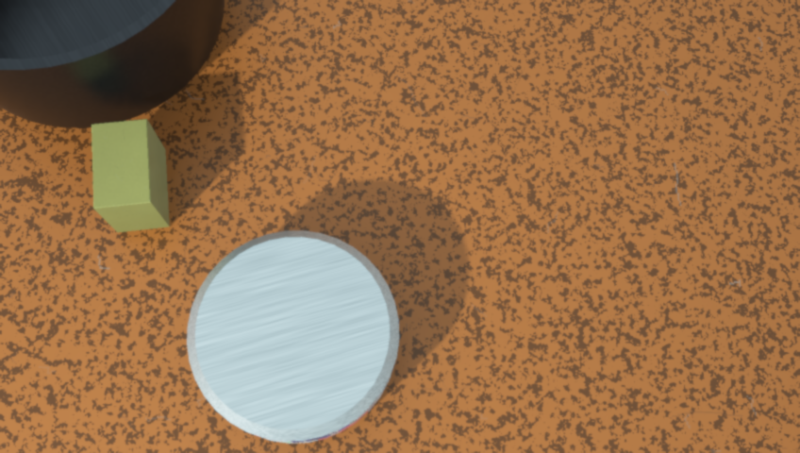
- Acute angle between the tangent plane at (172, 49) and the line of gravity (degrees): 5°
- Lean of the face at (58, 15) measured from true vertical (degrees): 90°
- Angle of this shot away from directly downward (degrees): 17°
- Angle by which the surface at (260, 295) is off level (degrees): 0°
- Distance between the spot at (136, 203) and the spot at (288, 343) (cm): 8.6 cm
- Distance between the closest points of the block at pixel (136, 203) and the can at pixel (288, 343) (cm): 3.7 cm
